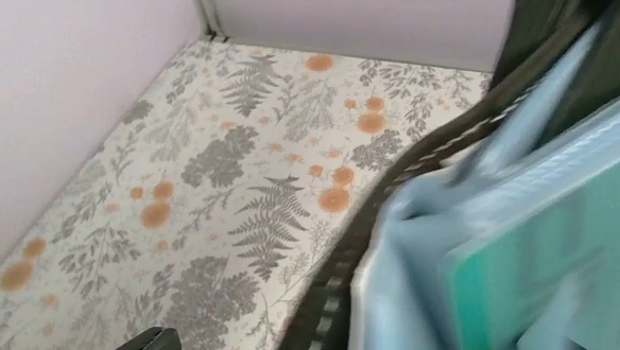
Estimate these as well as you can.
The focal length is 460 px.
- Between pixel (x=16, y=172) and pixel (x=313, y=2), how much farther out is the latter, in cm? Return JSON.
- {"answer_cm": 20.4}
- Depth to pixel (x=253, y=85), please. Report lengths in cm. Return JSON.
- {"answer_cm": 77.0}
- Which sits closer to the camera, pixel (x=67, y=12) or pixel (x=300, y=9), in this frame? Return JSON.
- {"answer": "pixel (x=67, y=12)"}
